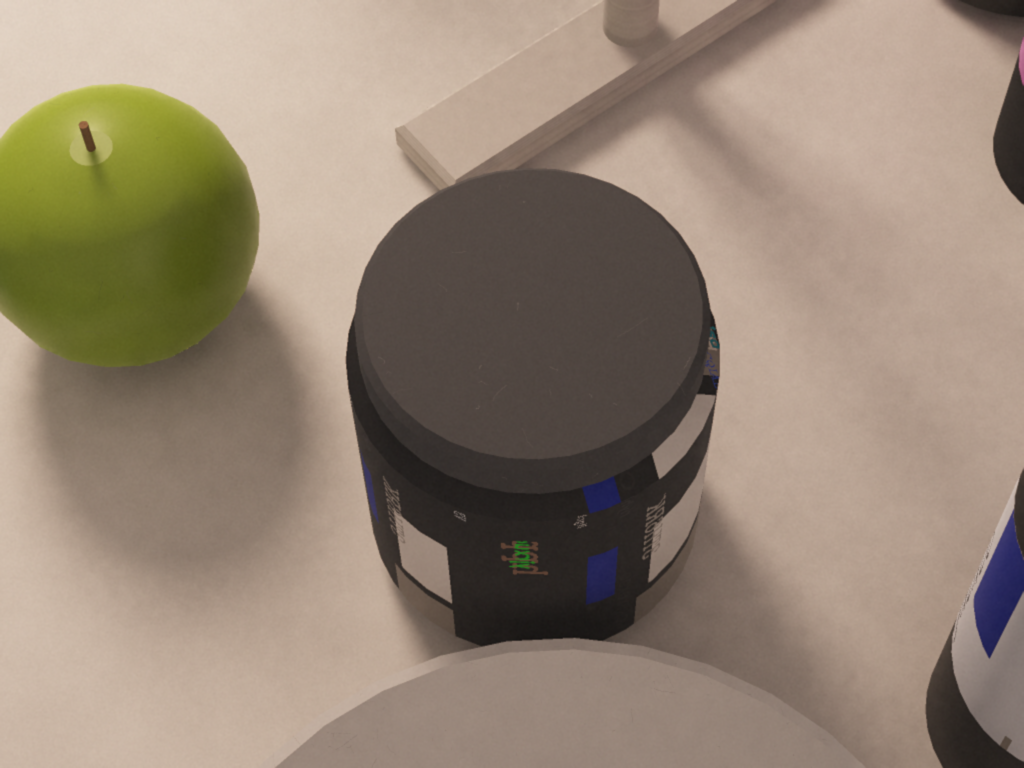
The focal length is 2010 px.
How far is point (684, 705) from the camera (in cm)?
49.5
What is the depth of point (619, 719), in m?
0.50
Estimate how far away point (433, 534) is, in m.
0.48
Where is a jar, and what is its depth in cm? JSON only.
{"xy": [533, 405], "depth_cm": 45.1}
